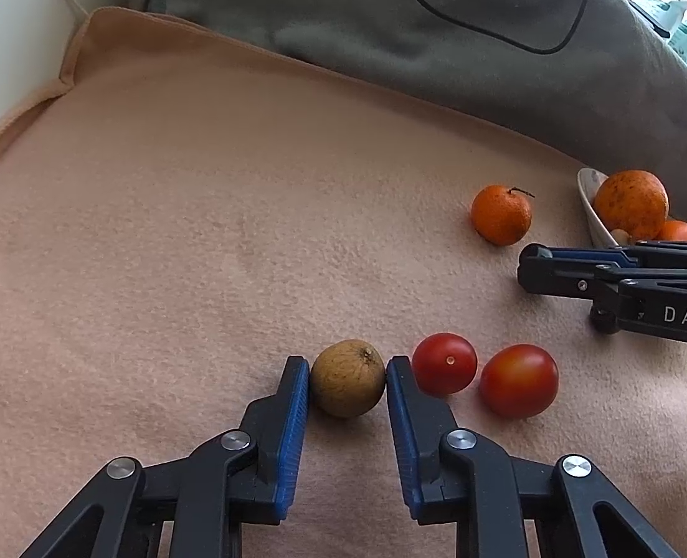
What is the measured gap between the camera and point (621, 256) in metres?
0.16

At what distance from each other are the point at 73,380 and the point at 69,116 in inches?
6.57

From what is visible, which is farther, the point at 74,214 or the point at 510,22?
the point at 510,22

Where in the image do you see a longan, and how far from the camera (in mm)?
[347,378], 116 mm

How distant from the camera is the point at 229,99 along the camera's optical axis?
0.23 metres

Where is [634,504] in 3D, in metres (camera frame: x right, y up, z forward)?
(0.144, -0.114, 0.123)

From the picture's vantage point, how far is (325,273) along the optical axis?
0.16m

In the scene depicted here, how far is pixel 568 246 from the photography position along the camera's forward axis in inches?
9.57

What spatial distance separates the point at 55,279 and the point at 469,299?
0.603 ft

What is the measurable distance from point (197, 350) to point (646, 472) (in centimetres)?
22.8

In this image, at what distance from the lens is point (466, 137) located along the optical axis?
0.29 m

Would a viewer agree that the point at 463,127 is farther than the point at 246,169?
Yes

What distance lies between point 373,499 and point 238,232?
0.12m

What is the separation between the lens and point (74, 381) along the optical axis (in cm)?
9.8

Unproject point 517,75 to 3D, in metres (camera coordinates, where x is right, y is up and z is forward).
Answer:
(0.140, 0.164, 0.253)

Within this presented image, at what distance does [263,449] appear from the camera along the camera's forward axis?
77mm

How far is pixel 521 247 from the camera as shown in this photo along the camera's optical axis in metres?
0.22

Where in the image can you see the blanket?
(168,229)

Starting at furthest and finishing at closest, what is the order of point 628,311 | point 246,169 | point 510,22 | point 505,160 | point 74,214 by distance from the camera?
point 505,160, point 510,22, point 246,169, point 74,214, point 628,311
